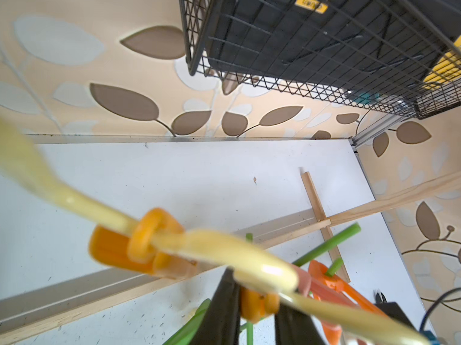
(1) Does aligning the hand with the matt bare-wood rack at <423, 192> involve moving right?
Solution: Yes.
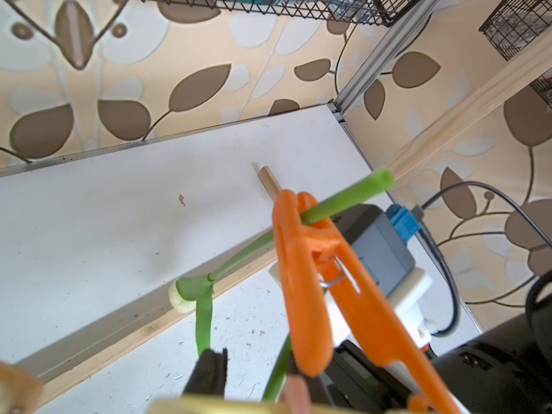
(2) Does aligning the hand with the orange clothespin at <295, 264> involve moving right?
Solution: Yes.
